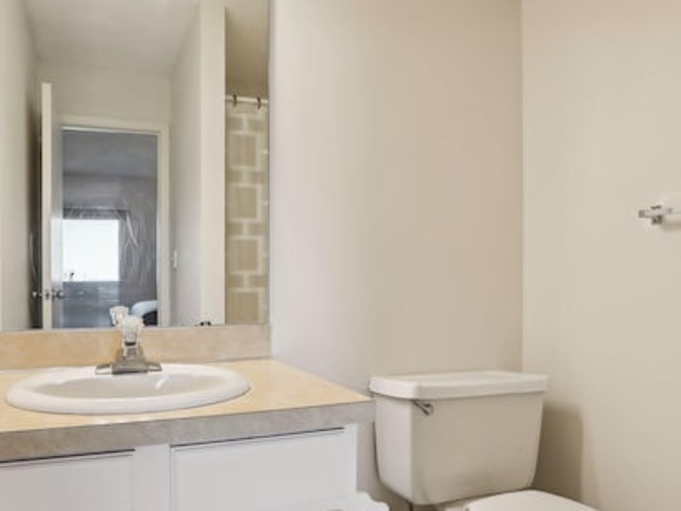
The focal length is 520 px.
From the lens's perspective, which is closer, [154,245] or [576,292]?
[154,245]

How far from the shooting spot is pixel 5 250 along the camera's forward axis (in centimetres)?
120

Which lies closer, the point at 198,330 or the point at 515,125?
the point at 198,330

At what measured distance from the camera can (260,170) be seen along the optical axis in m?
1.54

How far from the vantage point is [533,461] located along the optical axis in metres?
1.67

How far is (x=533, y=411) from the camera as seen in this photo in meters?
1.66

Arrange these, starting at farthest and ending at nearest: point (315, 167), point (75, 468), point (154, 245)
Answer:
point (315, 167)
point (154, 245)
point (75, 468)

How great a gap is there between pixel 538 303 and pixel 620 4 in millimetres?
936

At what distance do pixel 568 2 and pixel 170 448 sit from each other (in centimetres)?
182

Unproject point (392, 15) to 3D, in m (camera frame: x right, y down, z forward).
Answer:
(0.15, -0.77, 1.77)

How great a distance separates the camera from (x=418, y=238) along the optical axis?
1778 mm

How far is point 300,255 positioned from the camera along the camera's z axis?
1586 millimetres

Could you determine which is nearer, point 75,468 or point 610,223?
point 75,468

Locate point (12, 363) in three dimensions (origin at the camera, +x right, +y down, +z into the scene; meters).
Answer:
(-0.81, 0.27, 1.19)

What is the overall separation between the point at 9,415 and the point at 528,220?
172 centimetres

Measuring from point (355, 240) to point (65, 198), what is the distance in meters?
0.85

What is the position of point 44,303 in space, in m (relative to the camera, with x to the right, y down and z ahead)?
(-0.75, 0.12, 1.23)

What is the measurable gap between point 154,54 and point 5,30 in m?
0.36

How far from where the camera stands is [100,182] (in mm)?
1327

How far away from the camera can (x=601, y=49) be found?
68.5 inches

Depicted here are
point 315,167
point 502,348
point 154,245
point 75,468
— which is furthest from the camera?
point 502,348

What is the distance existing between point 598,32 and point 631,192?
1.68ft

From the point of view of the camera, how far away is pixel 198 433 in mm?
840
